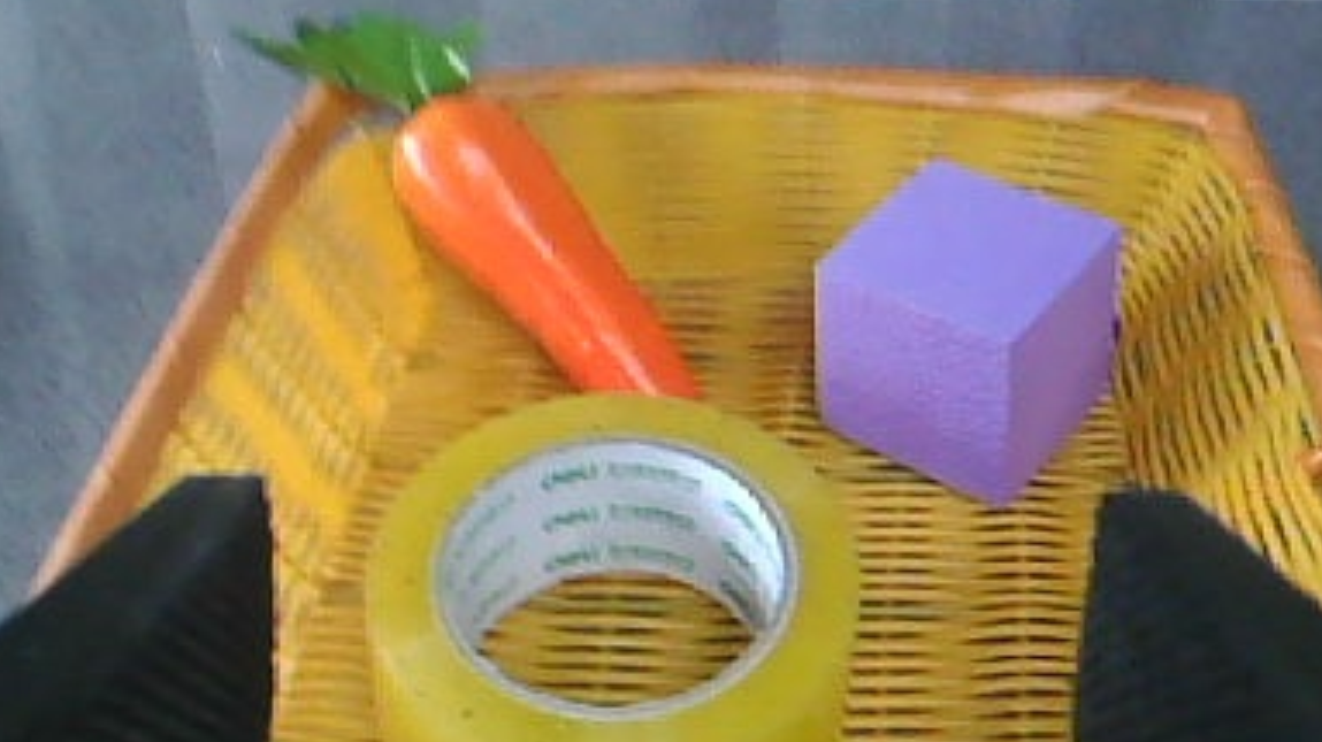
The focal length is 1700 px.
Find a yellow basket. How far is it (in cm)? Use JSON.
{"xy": [329, 353], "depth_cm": 45.0}
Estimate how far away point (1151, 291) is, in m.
0.51
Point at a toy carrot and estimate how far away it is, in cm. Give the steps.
Pixel: (491, 198)
Opposite edges: (435, 246), (542, 148)
Apparent size = sqrt((542 - 435)**2 + (246 - 148)**2) = 145 px
Physical size ~ 4.2 cm
Depth = focal length * physical size / apparent size = 1700 * 4.2 / 145 = 49.2 cm
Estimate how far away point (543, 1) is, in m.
0.72
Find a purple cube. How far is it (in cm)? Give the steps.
Pixel: (964, 301)
Opposite edges: (911, 465), (1014, 186)
Apparent size = sqrt((1014 - 911)**2 + (465 - 186)**2) = 297 px
Physical size ~ 8.2 cm
Depth = focal length * physical size / apparent size = 1700 * 8.2 / 297 = 46.9 cm
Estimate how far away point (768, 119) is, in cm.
52.4
